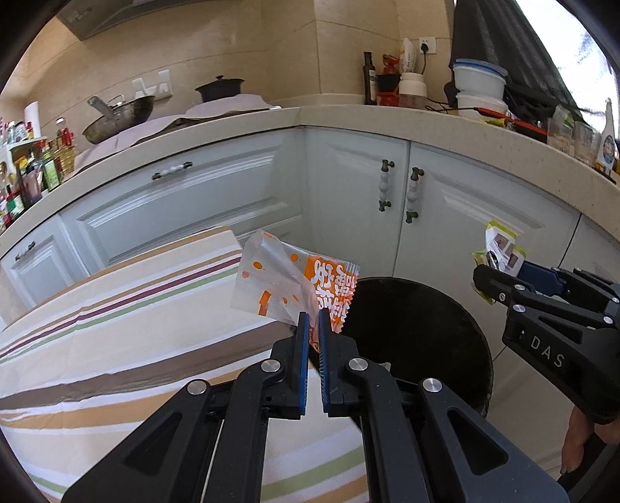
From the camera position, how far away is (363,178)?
54.5 cm

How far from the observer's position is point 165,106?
2.518 ft

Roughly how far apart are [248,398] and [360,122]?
526 mm

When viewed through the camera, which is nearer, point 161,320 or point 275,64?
point 161,320

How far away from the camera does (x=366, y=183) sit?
1.785 feet

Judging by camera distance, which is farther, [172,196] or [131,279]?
[172,196]

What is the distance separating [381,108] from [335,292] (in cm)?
40.9

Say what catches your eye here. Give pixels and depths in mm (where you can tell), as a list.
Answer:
- counter (465,136): 264 mm
- packet (500,248): 132 mm
- black trash bin (446,341): 314 mm
- wok (116,116)
- striped tablecloth (116,329): 207 mm

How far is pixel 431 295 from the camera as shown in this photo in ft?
1.085

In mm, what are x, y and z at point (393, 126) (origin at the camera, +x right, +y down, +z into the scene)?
(152, -250, 377)

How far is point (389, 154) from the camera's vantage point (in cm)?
44.5

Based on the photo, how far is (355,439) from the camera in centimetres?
12.7

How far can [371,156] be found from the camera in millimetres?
494

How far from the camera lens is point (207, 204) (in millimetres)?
638

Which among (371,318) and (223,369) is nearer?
(223,369)

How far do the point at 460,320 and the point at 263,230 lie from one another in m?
0.657

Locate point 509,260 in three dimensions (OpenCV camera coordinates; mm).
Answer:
(141, 0, 127)

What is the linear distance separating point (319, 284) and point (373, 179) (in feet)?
1.503
